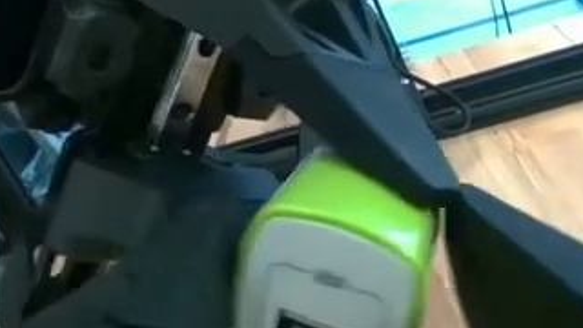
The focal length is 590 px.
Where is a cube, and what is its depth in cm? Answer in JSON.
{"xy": [330, 261], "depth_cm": 8.7}
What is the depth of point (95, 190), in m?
0.137
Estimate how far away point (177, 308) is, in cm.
6.7
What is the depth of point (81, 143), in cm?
15.1
